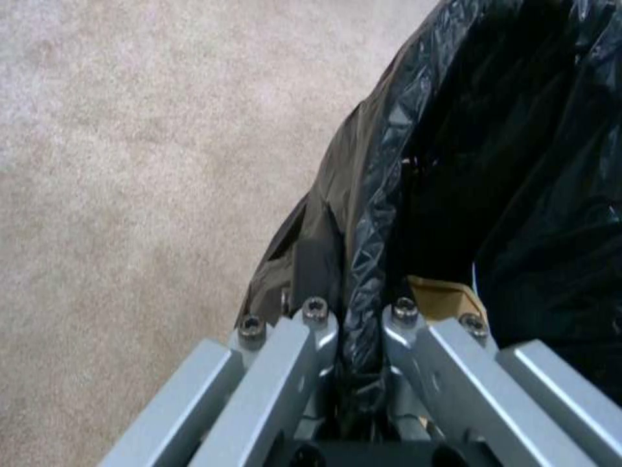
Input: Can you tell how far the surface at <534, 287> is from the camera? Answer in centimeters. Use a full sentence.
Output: Relative to the camera, the surface at <534, 287> sits at a depth of 20.8 centimeters.
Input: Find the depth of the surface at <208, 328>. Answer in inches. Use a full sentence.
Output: The estimated depth of the surface at <208, 328> from the camera is 18.7 inches.
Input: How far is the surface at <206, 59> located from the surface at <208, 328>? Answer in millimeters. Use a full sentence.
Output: Going straight from the surface at <206, 59> to the surface at <208, 328> covers 505 millimeters.
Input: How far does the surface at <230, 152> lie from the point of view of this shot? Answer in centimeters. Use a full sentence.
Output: Looking through the camera, the surface at <230, 152> is about 64.0 centimeters away.
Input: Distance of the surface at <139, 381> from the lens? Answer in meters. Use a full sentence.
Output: Measured from the camera, the surface at <139, 381> is 0.419 meters away.
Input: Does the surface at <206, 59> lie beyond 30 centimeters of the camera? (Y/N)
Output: Y.
